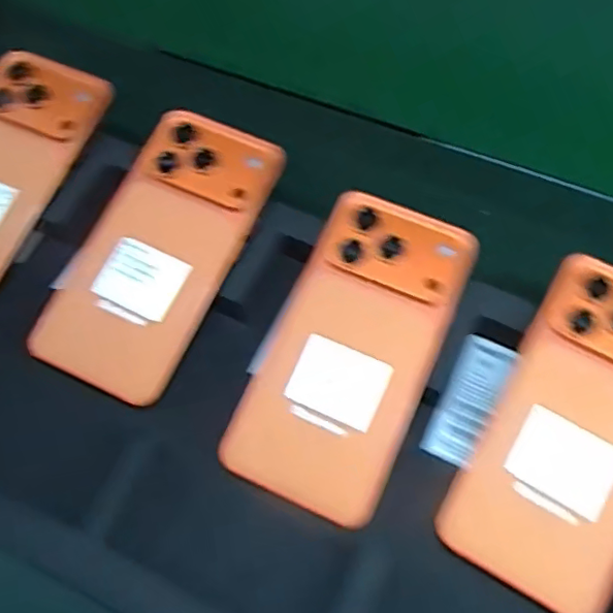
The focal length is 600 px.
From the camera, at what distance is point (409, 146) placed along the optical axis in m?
0.409

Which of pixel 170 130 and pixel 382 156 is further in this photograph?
pixel 382 156

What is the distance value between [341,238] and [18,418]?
7.43 inches

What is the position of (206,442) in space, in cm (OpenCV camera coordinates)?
(-4.9, 6.7, 29.7)

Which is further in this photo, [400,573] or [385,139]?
[385,139]

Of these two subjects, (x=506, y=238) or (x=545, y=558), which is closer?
(x=545, y=558)

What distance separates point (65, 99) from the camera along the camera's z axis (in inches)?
14.41

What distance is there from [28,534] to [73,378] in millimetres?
79

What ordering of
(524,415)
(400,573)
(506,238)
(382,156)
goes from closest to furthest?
(400,573), (524,415), (506,238), (382,156)

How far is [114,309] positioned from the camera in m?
0.324

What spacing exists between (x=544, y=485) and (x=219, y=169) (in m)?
0.235

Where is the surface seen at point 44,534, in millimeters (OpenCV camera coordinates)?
(-116, 101, 269)

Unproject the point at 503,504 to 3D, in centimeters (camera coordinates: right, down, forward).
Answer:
(9.1, 9.2, 28.1)

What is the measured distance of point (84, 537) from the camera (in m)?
0.266

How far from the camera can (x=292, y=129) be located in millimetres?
431

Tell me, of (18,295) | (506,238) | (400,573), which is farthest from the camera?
(506,238)

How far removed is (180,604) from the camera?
0.838 ft

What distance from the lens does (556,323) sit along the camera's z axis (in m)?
0.304

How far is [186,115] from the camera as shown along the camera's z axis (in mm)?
353

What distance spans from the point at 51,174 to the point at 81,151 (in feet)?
0.073

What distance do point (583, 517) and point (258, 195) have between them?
22.7 centimetres

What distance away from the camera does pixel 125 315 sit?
323 mm

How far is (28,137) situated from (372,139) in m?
0.220
